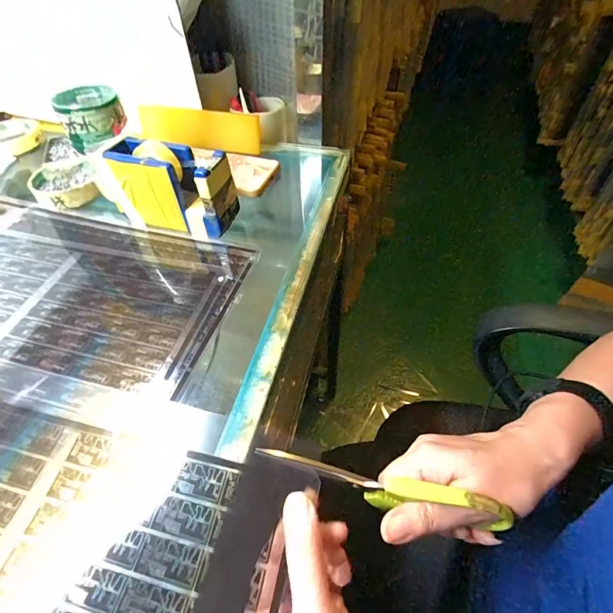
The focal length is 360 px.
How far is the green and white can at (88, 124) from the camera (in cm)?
39.0
